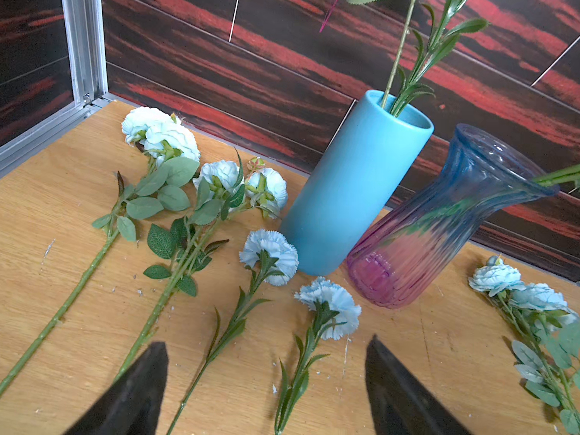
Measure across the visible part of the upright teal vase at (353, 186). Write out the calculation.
Physical span ~ 8.1 cm
Edge pixels: (318, 163), (383, 206)
Span in pixels = sqrt((383 - 318)**2 + (206 - 163)**2) = 78 px
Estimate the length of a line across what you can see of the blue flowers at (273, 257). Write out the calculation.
Physical span ~ 7.2 cm
Edge pixels: (247, 237), (294, 274)
Span in pixels = sqrt((294 - 247)**2 + (274 - 237)**2) = 60 px
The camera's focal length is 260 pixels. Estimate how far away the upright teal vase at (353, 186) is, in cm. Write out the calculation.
Depth = focal length * physical span / span in pixels = 260 * 8.1 / 78 = 27.0 cm
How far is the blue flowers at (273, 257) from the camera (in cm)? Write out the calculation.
Depth = focal length * physical span / span in pixels = 260 * 7.2 / 60 = 31.2 cm
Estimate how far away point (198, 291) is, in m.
0.292
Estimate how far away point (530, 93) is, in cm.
38.9
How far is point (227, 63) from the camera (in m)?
0.430
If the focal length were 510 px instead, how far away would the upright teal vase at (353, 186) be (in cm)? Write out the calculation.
Depth = focal length * physical span / span in pixels = 510 * 8.1 / 78 = 53.0 cm
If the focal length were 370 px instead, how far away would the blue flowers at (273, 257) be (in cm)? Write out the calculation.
Depth = focal length * physical span / span in pixels = 370 * 7.2 / 60 = 44.4 cm
